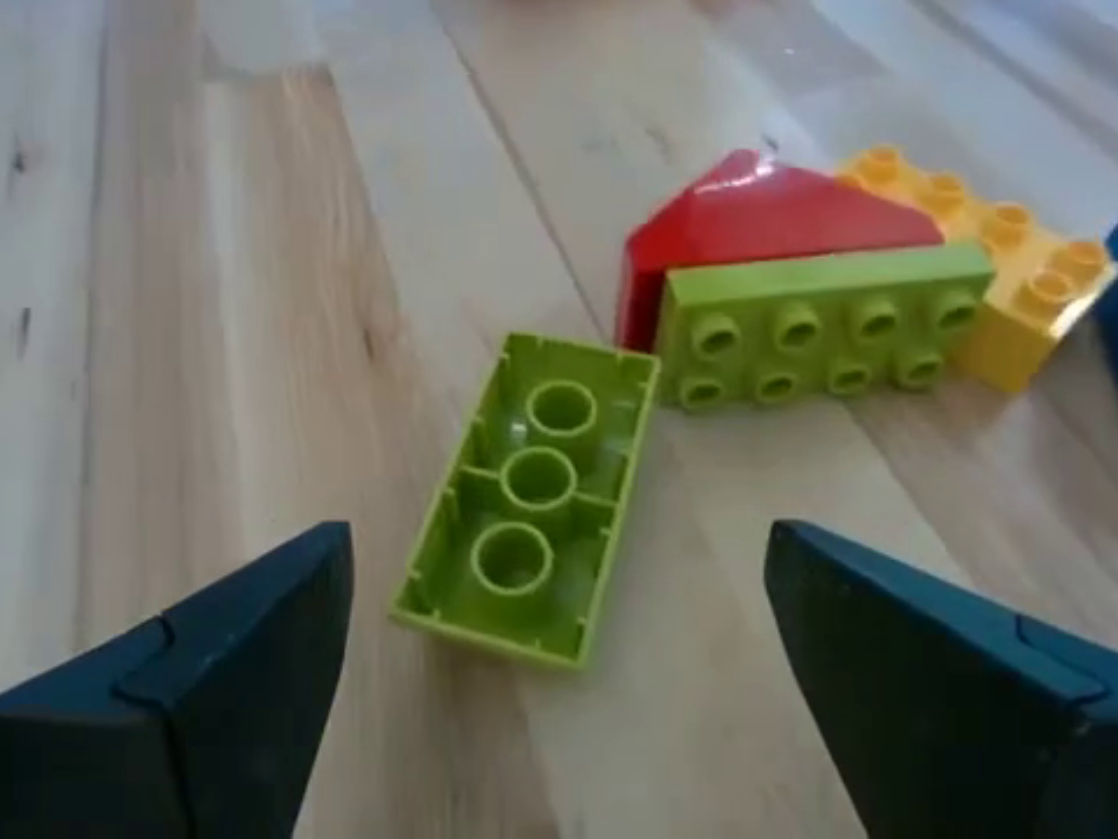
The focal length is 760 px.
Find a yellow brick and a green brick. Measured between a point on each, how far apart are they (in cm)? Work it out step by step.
Yellow brick: pixel (1053, 271), depth ≈ 15.8 cm
Green brick: pixel (515, 548), depth ≈ 12.8 cm
Gap across the image ≈ 12.6 cm
Depth gap = 15.8 - 12.8 = 3.0 cm
Straight-line distance = sqrt(gap across the image^2 + depth gap^2) = sqrt(12.6^2 + 3.0^2) = 13.0 cm
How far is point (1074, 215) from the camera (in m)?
0.203
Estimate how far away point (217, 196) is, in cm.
22.1
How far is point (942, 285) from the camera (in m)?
0.147
